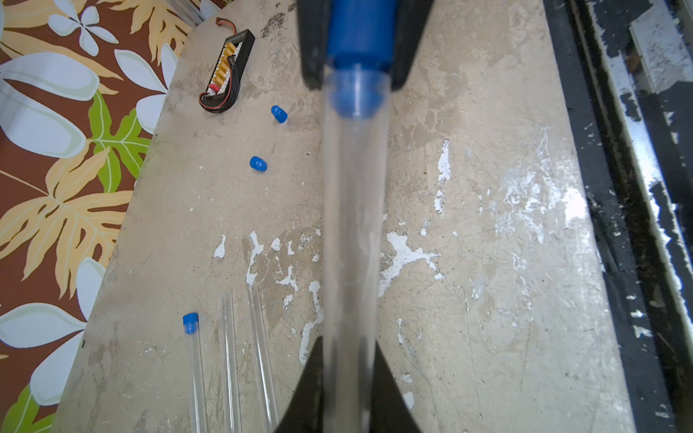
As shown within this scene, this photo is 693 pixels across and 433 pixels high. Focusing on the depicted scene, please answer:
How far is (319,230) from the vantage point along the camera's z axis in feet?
0.868

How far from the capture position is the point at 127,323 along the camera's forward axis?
0.379 meters

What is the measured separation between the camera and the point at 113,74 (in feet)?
1.682

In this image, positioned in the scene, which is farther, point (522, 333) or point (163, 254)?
point (163, 254)

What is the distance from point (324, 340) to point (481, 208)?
183 mm

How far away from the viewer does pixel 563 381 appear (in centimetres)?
15.0

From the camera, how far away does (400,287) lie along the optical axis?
21.0 cm

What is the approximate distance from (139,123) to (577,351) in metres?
0.776

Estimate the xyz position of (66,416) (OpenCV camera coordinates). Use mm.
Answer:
(-440, 300, 382)

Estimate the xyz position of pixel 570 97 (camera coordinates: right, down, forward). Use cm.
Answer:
(19.0, -9.2, 20.4)

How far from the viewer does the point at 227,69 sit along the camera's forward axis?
437 mm

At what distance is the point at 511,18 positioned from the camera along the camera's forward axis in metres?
0.234

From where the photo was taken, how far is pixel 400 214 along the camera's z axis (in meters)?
0.228

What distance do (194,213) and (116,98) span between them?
0.362 meters

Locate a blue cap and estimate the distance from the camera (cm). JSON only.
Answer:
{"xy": [191, 322], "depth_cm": 29.9}

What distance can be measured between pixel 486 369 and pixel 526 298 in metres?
0.054

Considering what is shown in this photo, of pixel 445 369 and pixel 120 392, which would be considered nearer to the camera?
pixel 445 369

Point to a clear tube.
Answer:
[352,225]

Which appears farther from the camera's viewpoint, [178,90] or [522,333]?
[178,90]
